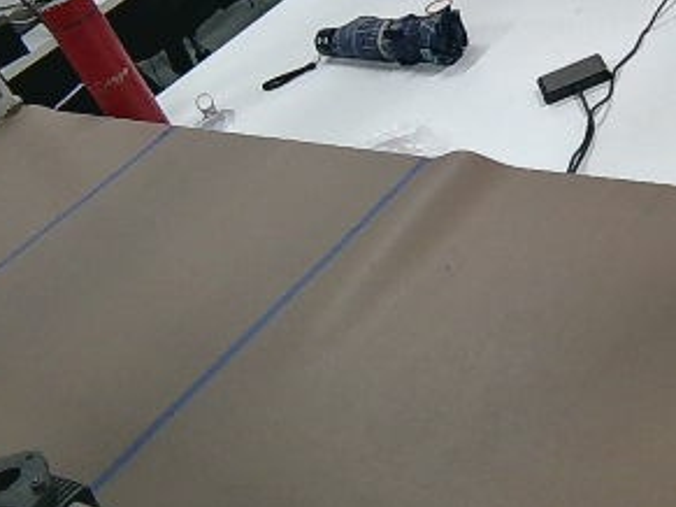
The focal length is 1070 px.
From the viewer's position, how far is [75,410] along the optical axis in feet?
2.768

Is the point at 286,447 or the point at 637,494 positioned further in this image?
the point at 286,447

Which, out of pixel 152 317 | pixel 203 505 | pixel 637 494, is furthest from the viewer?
pixel 152 317

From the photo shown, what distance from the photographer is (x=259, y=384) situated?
0.760 m

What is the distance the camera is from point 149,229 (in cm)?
103.4

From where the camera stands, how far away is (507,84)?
117.7 centimetres

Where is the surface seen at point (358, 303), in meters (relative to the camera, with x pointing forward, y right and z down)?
(0.783, 0.016, 0.036)

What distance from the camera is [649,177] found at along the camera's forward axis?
36.39 inches

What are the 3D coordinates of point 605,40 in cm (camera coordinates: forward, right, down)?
(115.9, 29.6, -23.7)

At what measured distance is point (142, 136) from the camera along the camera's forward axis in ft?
4.037

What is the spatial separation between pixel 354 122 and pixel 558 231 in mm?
569

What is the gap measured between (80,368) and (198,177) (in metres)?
0.256

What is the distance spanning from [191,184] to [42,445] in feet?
1.083

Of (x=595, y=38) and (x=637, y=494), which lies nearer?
(x=637, y=494)

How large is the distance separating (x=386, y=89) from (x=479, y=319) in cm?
64.6

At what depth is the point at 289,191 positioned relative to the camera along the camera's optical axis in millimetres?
969

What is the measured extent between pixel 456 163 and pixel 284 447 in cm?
29.3

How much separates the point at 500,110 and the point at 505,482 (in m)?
0.625

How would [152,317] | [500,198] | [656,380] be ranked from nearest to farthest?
[656,380], [500,198], [152,317]

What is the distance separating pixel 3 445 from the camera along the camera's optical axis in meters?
0.853

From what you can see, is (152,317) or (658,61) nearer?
(152,317)

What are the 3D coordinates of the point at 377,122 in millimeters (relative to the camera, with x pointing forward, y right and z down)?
(1247, 46, -153)

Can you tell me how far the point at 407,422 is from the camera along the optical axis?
2.164ft
